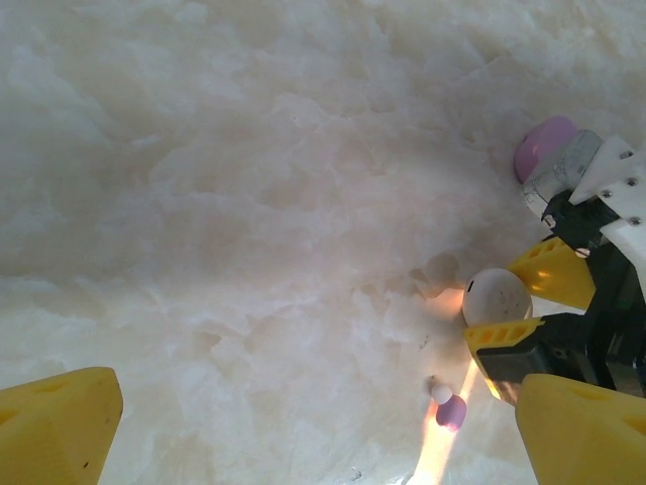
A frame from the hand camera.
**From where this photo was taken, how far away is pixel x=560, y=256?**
0.236 metres

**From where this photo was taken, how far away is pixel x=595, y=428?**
0.068 metres

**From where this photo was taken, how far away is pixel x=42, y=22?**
0.199 metres

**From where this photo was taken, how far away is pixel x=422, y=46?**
0.292 metres

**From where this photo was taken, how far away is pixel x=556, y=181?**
0.166 metres

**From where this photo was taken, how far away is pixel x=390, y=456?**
0.225 metres

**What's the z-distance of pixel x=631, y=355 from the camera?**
0.156 metres

